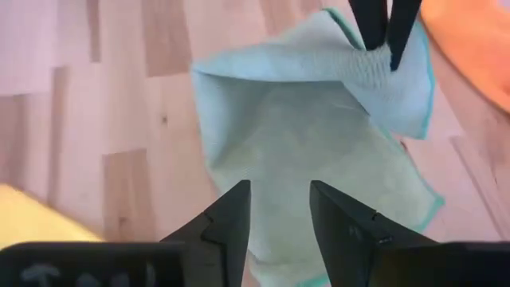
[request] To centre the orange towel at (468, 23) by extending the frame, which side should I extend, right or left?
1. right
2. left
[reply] 1
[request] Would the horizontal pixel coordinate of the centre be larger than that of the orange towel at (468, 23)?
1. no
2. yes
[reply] 1
